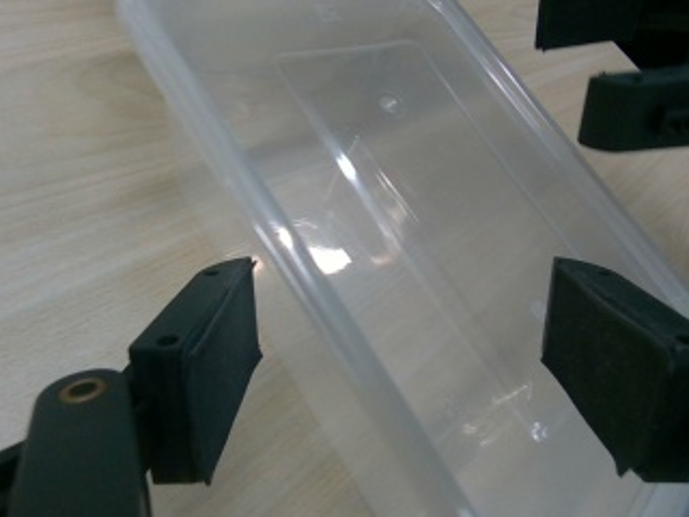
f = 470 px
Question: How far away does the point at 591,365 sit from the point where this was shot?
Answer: I'd say 80 millimetres.

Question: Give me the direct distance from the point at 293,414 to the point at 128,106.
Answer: Roughly 122 millimetres in a straight line.

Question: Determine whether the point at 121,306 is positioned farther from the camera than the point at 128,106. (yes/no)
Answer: No.

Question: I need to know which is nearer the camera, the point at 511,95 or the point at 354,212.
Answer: The point at 511,95 is nearer.

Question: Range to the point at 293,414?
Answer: 138 millimetres.

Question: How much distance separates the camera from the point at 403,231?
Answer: Around 184 millimetres.

